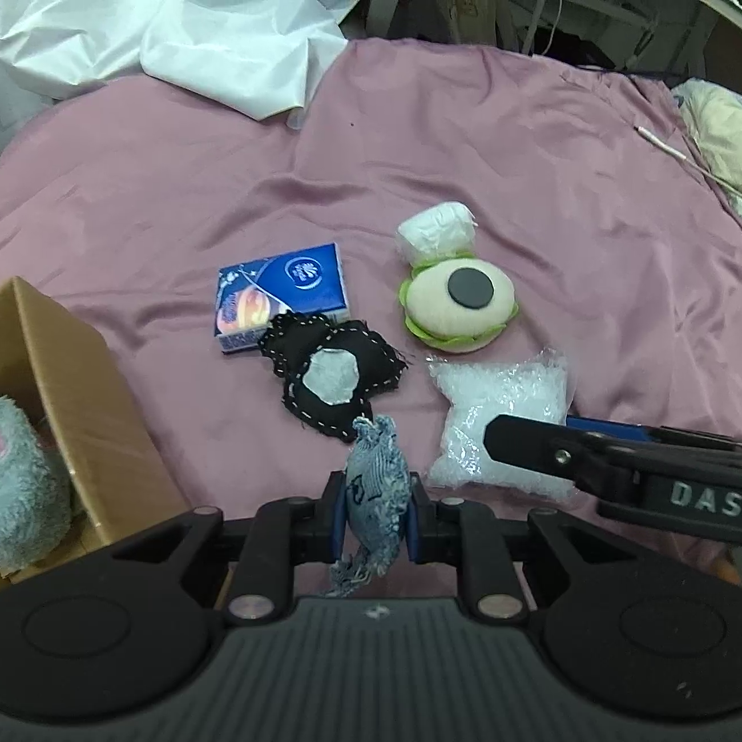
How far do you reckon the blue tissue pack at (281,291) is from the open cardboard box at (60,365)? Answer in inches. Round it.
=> 5 inches
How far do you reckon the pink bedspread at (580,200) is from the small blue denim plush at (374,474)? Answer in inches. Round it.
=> 11 inches
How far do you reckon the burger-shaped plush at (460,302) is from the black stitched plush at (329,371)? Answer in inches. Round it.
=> 3 inches
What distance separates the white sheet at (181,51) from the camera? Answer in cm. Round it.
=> 33 centimetres
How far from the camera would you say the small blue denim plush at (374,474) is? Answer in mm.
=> 126 millimetres
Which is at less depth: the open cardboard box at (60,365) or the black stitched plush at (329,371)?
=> the open cardboard box
